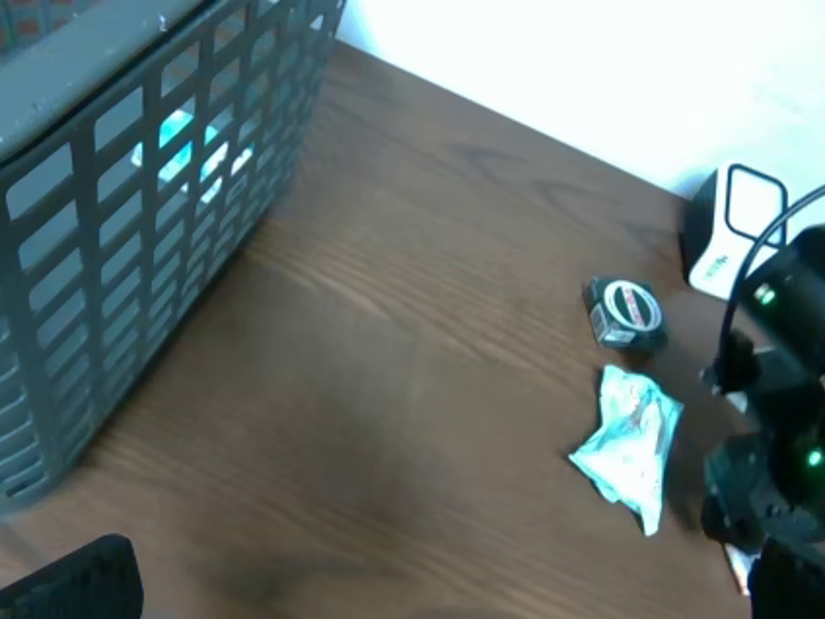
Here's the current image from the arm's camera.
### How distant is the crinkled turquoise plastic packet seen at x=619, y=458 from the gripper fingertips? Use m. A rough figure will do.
The crinkled turquoise plastic packet seen at x=619, y=458 is 0.37 m away.

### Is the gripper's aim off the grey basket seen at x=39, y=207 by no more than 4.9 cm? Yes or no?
No.

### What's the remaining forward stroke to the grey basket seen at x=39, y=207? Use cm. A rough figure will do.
About 11 cm along the axis.

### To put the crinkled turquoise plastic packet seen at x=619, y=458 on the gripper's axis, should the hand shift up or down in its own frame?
In the gripper's own frame, pointing straight at the crinkled turquoise plastic packet seen at x=619, y=458 requires the gripper to move down.

